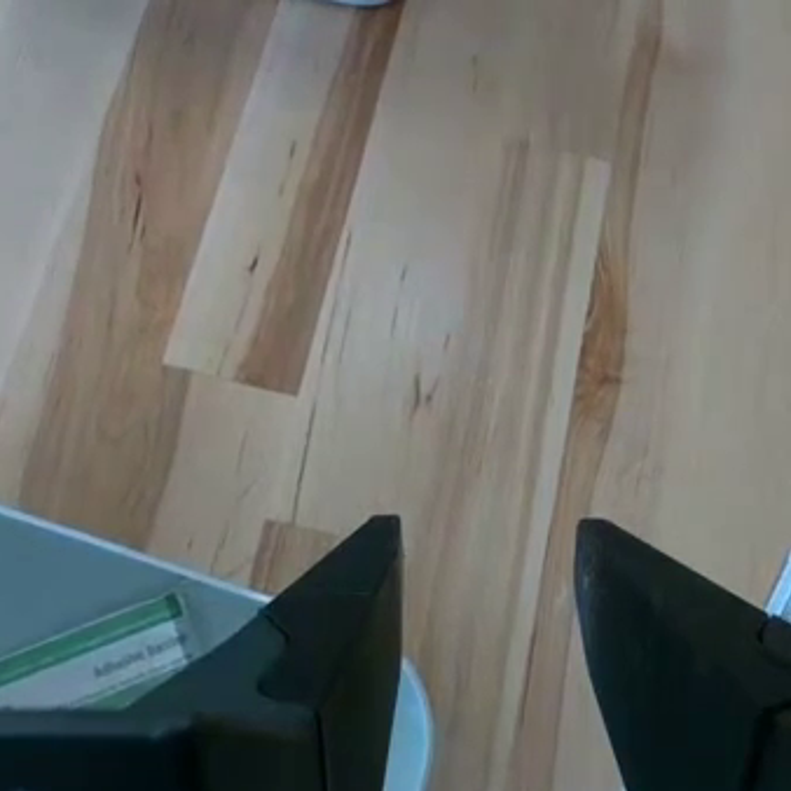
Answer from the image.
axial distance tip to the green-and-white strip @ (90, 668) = 7.9 cm.
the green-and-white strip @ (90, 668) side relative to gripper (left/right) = Left.
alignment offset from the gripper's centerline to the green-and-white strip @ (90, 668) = Left by 10.6 cm, down by 8.0 cm.
